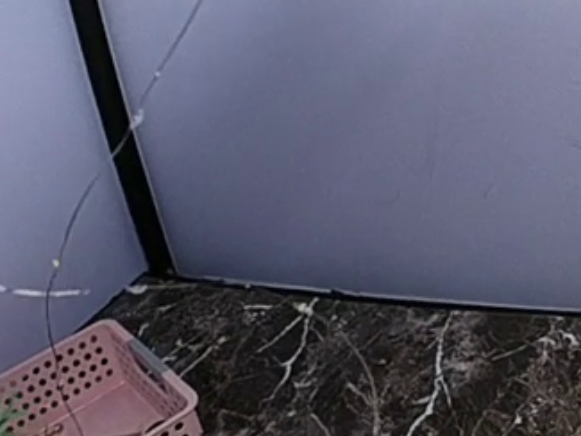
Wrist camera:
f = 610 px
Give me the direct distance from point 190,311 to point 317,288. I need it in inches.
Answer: 7.2 in
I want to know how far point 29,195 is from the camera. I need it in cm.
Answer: 76.5 cm
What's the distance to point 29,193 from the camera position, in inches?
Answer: 30.1 in
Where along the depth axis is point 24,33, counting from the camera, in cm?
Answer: 73.5 cm
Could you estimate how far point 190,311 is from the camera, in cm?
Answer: 79.0 cm
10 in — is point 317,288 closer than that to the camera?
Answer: no
